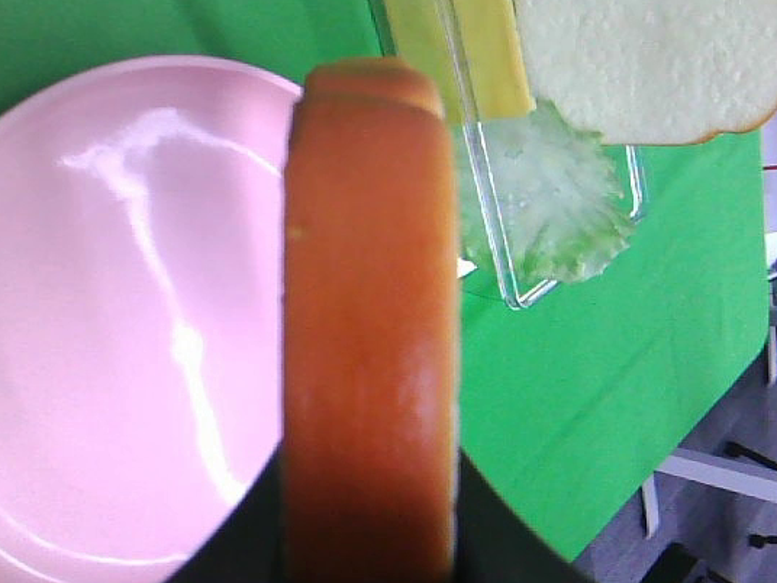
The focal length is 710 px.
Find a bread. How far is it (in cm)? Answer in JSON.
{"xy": [371, 322], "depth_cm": 7.0}
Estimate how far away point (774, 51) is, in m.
0.326
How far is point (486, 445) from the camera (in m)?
0.414
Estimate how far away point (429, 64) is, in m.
0.324
